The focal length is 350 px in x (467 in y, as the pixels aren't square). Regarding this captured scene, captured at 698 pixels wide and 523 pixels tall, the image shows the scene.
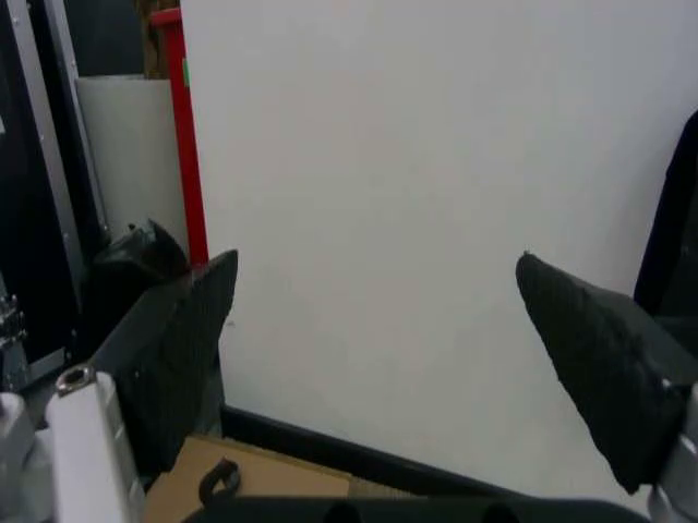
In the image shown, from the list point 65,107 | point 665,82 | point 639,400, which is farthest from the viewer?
point 65,107

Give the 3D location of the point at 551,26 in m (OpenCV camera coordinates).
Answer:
(0.218, -0.189, 0.371)

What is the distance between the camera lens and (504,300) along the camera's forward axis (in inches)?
18.24

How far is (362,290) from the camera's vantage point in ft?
1.708

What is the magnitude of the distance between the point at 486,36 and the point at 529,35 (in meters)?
0.043

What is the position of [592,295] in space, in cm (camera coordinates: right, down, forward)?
(6.5, 0.6, 9.3)

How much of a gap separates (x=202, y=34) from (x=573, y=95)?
471mm

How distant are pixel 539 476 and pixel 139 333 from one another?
0.587 metres

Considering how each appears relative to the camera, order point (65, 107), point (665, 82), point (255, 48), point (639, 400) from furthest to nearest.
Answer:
1. point (65, 107)
2. point (255, 48)
3. point (665, 82)
4. point (639, 400)

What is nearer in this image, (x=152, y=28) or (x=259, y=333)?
(x=259, y=333)

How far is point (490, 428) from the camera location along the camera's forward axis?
518 millimetres

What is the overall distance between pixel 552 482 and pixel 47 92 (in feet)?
3.532

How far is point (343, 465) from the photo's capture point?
609 millimetres

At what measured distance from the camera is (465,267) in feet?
1.535

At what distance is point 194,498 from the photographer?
519mm

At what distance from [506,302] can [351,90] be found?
0.287 meters

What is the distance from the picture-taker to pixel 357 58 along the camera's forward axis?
1.434 ft

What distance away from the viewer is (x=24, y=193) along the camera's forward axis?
71.1cm

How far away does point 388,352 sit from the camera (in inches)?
21.07

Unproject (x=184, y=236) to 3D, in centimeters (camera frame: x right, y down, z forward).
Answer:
(-36.4, -4.8, 80.4)

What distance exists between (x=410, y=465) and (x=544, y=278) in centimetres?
52.7

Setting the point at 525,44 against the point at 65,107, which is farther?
the point at 65,107
